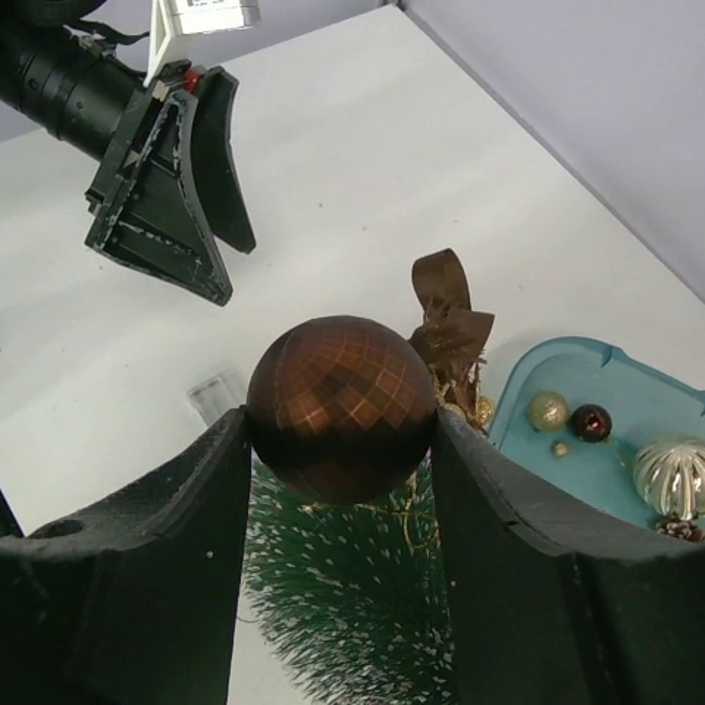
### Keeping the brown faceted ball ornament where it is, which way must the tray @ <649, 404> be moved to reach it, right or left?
left

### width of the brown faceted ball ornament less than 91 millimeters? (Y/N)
Y

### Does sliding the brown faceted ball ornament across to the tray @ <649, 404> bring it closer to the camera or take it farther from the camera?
farther

